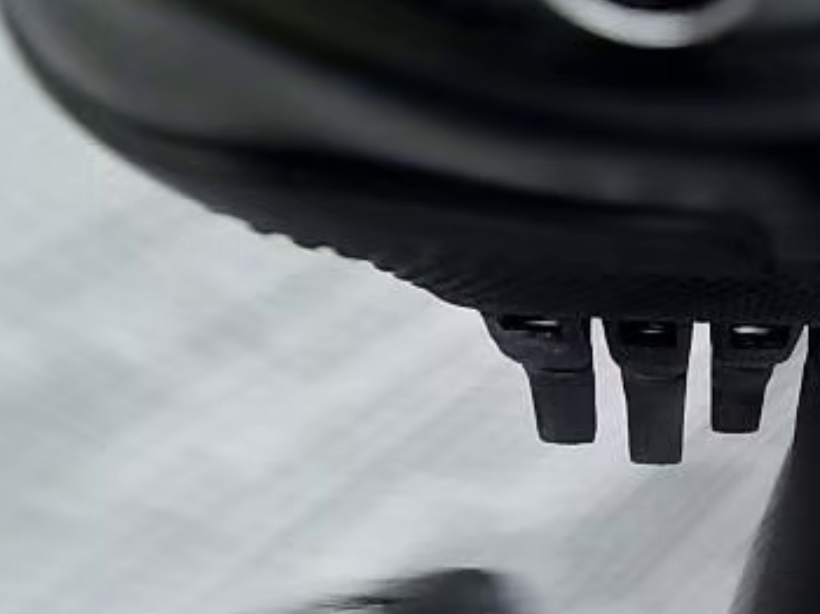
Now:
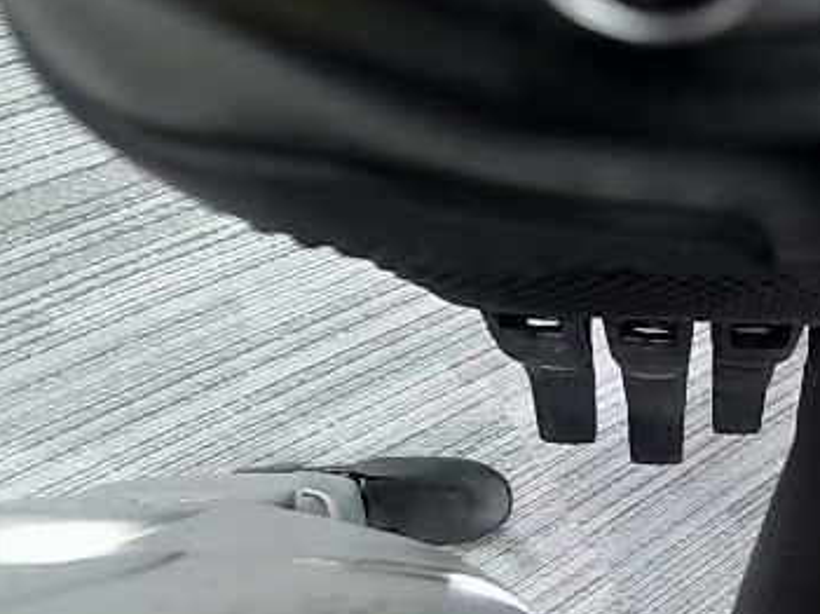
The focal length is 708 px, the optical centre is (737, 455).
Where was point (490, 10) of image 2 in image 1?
on the gripper
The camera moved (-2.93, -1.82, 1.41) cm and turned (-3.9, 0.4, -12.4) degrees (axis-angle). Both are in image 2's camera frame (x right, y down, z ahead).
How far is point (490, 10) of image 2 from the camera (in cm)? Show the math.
Same point in image 1: it moves with the camera, so can't triangulate
Estimated depth ≈ 4.4 cm
